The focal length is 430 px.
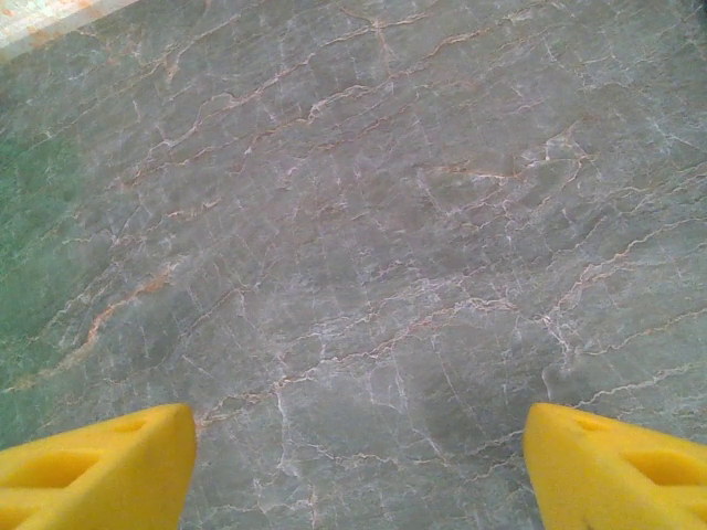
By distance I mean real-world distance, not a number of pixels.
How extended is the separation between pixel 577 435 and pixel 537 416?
0.051 ft

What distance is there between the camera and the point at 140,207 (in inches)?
12.19

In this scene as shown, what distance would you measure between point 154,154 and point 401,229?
0.664ft

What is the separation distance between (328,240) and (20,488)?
0.193 m

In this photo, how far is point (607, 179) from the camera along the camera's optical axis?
199 millimetres

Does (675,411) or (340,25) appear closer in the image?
(675,411)

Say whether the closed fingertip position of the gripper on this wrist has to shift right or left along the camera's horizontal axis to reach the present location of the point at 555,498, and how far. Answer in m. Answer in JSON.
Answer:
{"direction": "right", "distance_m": 0.037}

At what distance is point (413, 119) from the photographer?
24.2cm

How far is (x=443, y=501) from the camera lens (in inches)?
7.76

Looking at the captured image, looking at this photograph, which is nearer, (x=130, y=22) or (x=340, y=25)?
(x=340, y=25)

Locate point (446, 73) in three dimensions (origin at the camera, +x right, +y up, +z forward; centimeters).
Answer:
(5.0, 10.5, 24.0)

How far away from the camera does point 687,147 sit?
0.189 meters

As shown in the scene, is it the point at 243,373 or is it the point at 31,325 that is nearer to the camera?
the point at 243,373

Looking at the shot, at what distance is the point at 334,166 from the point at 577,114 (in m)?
0.131

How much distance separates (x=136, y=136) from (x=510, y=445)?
0.326m

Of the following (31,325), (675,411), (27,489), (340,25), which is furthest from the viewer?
(31,325)

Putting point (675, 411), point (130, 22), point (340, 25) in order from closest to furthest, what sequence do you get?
1. point (675, 411)
2. point (340, 25)
3. point (130, 22)

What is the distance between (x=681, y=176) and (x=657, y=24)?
7.7 centimetres

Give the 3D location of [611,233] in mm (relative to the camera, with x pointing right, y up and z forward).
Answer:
(114, 13, 194)

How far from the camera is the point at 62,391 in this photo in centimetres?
30.2

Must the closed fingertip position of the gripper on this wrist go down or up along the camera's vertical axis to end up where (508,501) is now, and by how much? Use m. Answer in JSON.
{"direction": "down", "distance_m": 0.070}

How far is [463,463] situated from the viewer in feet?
0.647

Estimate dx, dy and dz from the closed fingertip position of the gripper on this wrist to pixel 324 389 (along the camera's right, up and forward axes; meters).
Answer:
(-0.018, -0.033, 0.136)

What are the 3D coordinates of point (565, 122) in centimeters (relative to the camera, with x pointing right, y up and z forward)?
(10.2, 6.9, 21.1)

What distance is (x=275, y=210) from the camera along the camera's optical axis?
26.5 cm

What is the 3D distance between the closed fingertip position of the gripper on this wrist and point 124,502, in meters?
0.045

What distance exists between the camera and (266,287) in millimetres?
256
